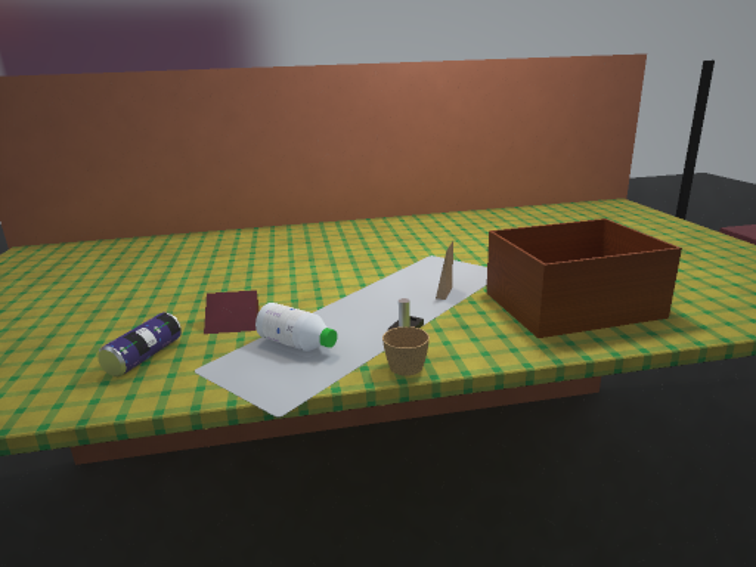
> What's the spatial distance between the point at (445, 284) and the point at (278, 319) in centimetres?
34cm
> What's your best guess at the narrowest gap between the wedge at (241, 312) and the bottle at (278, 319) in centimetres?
4cm
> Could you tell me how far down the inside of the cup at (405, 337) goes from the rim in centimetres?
5cm
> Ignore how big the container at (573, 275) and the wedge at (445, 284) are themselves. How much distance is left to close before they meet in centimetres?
7cm
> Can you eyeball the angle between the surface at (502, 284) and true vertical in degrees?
0 deg
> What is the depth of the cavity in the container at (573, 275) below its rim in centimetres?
13cm
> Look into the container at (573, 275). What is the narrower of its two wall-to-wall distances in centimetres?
20cm
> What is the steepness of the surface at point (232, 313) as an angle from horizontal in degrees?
41 deg
